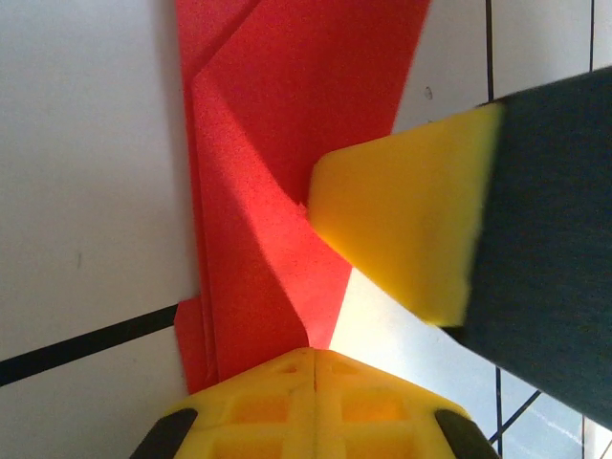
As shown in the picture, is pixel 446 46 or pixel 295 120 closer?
pixel 295 120

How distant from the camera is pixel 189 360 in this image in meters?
0.077

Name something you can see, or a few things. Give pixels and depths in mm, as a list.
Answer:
- red paper [278,115]: 81 mm

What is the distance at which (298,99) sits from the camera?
0.274 ft

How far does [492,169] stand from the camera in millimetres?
50

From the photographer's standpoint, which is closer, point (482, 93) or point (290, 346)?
point (290, 346)

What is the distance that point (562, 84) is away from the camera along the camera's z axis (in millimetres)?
46

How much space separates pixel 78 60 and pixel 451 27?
108mm

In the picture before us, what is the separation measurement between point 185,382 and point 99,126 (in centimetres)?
5.2

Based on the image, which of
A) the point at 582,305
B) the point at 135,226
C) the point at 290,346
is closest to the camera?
the point at 582,305

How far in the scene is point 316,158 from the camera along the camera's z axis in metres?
0.088

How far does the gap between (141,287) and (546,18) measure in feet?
0.607

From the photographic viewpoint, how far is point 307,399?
68 mm

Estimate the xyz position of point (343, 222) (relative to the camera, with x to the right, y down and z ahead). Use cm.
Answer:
(0.7, -0.2, 7.2)

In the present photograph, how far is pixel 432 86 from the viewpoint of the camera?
11.5cm

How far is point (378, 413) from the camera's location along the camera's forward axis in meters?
0.073

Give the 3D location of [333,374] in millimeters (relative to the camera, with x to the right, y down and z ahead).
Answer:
(6, 30, 78)

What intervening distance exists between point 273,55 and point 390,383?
2.78 inches
